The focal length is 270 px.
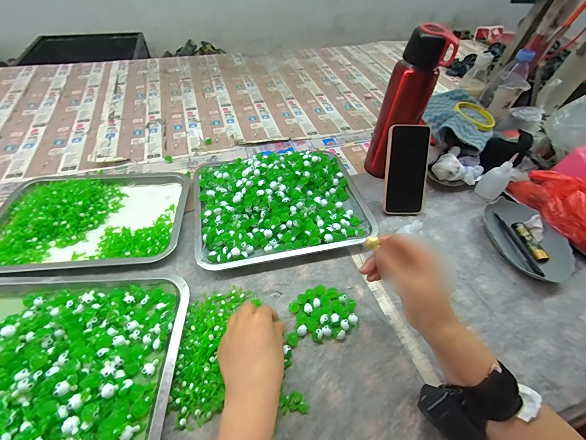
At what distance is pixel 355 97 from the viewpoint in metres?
0.813

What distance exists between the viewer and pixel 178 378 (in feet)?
1.042

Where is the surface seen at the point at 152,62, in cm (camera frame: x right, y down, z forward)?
(-47.4, -53.1, 89.3)

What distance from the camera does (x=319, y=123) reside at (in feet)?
2.357

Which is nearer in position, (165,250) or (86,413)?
(86,413)

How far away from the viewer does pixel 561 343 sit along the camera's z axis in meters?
0.364

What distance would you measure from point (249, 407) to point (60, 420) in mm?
211

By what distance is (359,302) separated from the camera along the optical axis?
1.302 feet

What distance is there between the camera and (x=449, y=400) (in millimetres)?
274

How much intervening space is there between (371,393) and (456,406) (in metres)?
0.089

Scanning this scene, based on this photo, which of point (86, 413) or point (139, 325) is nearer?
point (86, 413)

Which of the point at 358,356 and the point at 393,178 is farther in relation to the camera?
the point at 393,178

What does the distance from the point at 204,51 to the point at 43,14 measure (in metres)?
0.936

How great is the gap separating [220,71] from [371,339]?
903mm

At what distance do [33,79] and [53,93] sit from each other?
11.4 centimetres

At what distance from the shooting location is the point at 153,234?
435mm

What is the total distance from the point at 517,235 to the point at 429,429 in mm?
371

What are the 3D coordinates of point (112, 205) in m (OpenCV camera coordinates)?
(-0.334, -0.027, 0.492)

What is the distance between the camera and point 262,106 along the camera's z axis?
75.9 centimetres

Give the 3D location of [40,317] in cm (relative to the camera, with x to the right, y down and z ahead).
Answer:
(-32.8, 12.7, 34.5)

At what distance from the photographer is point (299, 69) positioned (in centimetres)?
92.4

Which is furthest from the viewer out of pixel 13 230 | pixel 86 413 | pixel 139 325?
pixel 13 230

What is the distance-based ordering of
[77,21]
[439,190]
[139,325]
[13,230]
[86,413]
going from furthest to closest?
[77,21] → [439,190] → [13,230] → [139,325] → [86,413]
